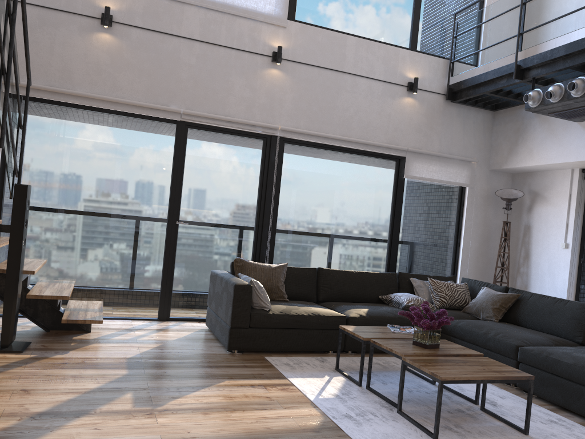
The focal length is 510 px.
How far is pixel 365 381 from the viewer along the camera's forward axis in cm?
373

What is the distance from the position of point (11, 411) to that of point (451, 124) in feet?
17.9

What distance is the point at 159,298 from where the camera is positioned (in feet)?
17.0

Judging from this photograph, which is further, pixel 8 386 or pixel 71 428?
pixel 8 386

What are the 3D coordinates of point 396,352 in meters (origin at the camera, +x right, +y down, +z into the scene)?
(0.67, 0.81, 3.27)

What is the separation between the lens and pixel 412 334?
3.87m

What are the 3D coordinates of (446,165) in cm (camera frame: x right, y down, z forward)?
(190, -76, 625)

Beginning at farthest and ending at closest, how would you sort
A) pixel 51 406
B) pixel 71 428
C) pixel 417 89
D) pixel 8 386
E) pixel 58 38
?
1. pixel 417 89
2. pixel 58 38
3. pixel 8 386
4. pixel 51 406
5. pixel 71 428

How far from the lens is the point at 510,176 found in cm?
662

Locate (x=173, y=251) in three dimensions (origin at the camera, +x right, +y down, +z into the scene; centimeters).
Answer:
(-122, 25, 520)

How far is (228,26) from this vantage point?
5.25 metres

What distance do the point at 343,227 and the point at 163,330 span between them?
2.33m

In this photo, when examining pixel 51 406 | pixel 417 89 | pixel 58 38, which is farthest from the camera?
pixel 417 89

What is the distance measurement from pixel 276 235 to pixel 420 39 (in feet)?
9.77

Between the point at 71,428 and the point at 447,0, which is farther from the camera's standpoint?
the point at 447,0

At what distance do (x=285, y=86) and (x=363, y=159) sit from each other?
125 centimetres

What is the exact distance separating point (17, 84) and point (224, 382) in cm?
248

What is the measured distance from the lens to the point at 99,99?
4831 mm

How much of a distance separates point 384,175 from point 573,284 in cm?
246

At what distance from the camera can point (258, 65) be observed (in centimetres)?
538

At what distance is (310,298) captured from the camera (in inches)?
201

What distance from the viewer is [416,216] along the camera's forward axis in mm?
6236

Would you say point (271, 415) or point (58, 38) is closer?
point (271, 415)
